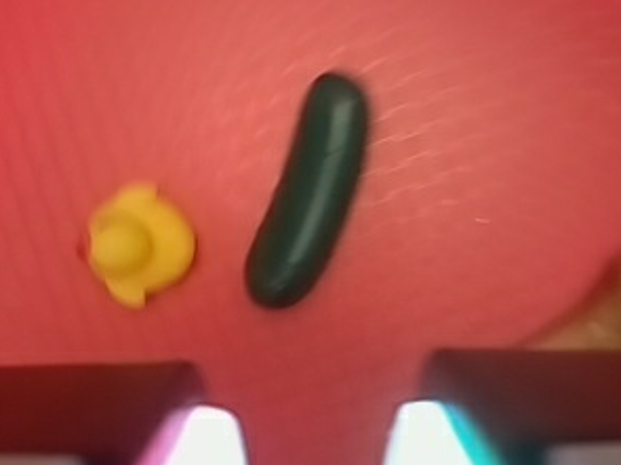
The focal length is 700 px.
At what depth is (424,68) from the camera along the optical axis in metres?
0.22

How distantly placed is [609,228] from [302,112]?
10.6 centimetres

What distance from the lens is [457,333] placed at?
9.05 inches

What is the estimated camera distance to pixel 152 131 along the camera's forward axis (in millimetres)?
227

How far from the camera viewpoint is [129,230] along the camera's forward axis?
0.682ft

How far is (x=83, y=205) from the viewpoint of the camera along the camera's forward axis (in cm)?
22.9

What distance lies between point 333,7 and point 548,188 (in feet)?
0.30

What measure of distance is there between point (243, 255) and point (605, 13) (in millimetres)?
143

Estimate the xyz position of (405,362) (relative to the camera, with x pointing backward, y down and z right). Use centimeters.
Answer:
(-23.1, 4.2, 3.1)

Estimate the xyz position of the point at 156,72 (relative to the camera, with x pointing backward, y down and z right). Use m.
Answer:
(-0.226, -0.053, -0.051)

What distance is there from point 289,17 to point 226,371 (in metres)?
0.12

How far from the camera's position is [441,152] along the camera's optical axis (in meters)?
0.23

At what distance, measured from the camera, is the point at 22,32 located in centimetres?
22.6

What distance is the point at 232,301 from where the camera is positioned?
23.0 centimetres

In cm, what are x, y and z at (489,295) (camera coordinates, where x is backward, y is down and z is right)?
(-22.9, 2.1, 5.8)

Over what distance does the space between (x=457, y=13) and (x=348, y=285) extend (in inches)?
3.77

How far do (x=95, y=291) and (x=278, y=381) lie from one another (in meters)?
0.07

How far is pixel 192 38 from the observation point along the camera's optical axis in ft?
0.74
